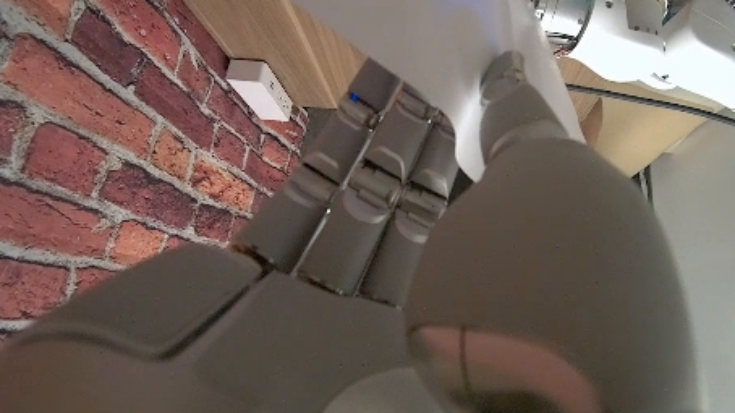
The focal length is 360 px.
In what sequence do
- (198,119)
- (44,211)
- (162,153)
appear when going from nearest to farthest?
(44,211)
(162,153)
(198,119)

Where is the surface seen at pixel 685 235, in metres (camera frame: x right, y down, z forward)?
(1.449, 0.123, 1.435)

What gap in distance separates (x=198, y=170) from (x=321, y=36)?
1.014 feet

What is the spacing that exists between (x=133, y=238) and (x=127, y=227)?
0.066 feet

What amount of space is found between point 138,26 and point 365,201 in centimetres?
59.5

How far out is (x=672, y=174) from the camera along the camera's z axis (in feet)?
5.106

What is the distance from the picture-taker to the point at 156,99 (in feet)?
1.975

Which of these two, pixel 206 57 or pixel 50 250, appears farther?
pixel 206 57

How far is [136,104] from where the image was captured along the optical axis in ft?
1.864

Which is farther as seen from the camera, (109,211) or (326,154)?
(109,211)

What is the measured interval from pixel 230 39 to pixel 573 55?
0.583 meters

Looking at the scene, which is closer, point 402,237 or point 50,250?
point 402,237

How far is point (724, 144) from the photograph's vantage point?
1270 millimetres

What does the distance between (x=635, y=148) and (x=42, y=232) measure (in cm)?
199.2

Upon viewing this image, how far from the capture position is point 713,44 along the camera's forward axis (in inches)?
12.35

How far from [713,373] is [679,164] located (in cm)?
86.4

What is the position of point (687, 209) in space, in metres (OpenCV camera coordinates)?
(1.462, 0.014, 1.441)

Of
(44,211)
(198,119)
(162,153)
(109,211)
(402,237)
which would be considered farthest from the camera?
(198,119)

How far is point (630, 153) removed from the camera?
1602 millimetres

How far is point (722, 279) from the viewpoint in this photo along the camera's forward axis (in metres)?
1.208

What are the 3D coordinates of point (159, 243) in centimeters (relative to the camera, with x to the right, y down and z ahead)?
(-32.0, 5.5, 63.6)

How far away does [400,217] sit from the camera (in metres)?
0.111

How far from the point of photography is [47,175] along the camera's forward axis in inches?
18.52
